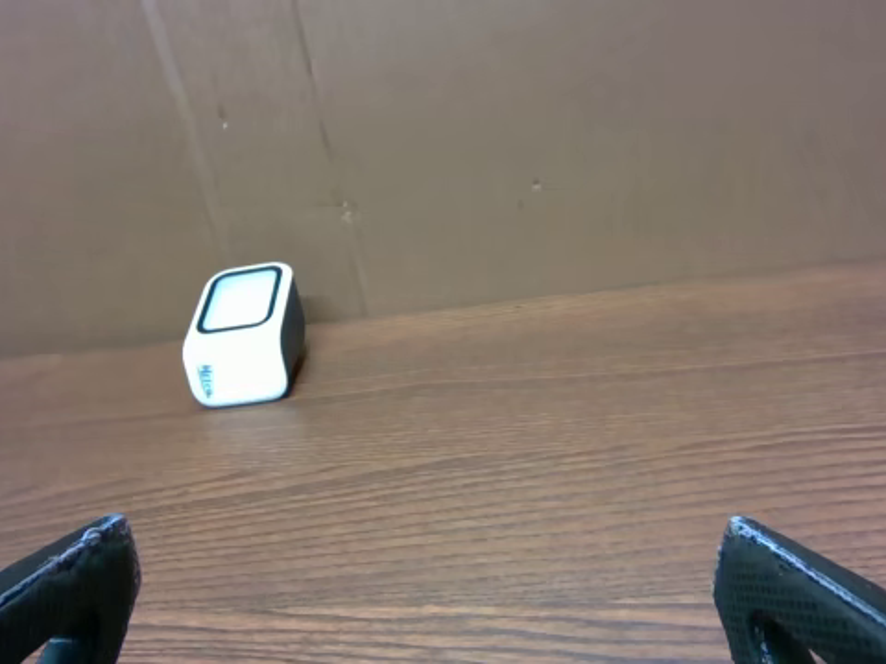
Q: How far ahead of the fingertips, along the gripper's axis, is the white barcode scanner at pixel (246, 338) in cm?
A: 39.0
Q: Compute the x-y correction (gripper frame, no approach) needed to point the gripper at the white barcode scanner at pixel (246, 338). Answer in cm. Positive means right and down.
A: [-15.4, 14.9]
